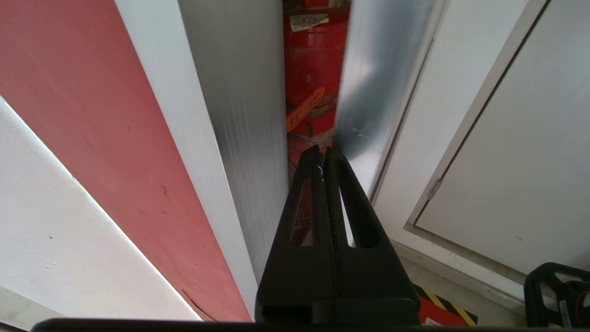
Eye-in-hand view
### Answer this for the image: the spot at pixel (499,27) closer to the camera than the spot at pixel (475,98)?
Yes

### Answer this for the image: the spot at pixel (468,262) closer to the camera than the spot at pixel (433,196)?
No

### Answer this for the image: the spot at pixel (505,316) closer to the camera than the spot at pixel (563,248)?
No

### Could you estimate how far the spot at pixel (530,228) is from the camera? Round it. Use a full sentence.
The camera sees the spot at pixel (530,228) at a depth of 88 cm.

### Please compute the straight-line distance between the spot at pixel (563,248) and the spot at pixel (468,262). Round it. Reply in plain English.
Straight-line distance, the spot at pixel (563,248) to the spot at pixel (468,262): 29 cm.

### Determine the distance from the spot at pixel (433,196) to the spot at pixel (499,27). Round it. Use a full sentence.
In the real scene, the spot at pixel (433,196) and the spot at pixel (499,27) are separated by 51 cm, point to point.

